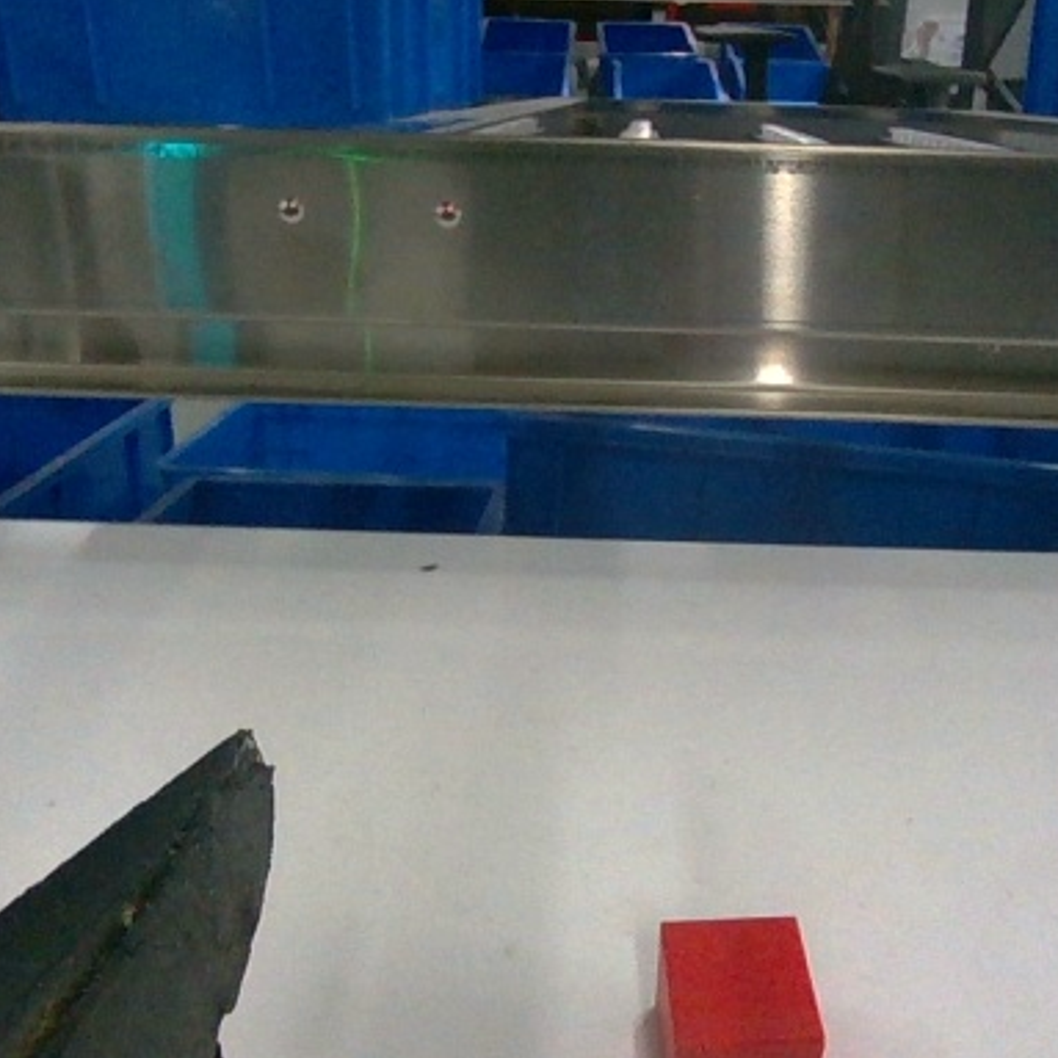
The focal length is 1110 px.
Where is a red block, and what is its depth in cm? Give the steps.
Location: (738, 1020)
Endpoints: (661, 1027), (819, 1018)
Apparent size = sqrt((819 - 661)^2 + (1027 - 1018)^2) = 158 px
True size: about 3.6 cm
Depth = focal length * true size / apparent size = 1110 * 3.6 / 158 = 25.3 cm
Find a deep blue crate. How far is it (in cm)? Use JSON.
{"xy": [310, 4], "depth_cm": 81.5}
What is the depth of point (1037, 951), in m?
0.32
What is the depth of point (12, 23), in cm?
81.9
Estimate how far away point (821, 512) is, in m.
0.77
